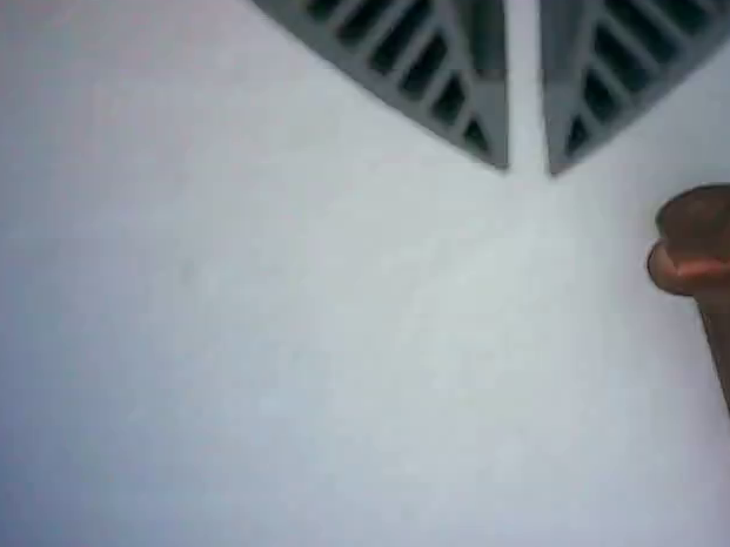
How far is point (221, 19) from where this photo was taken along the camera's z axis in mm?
220

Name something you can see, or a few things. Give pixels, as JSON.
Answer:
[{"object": "bolt", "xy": [697, 247]}]

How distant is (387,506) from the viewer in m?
0.15

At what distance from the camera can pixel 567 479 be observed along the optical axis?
0.15 meters

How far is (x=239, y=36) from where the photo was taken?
21.9 centimetres

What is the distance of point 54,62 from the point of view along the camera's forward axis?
0.22m

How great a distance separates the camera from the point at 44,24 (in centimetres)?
22.0

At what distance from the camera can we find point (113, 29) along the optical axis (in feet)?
0.72
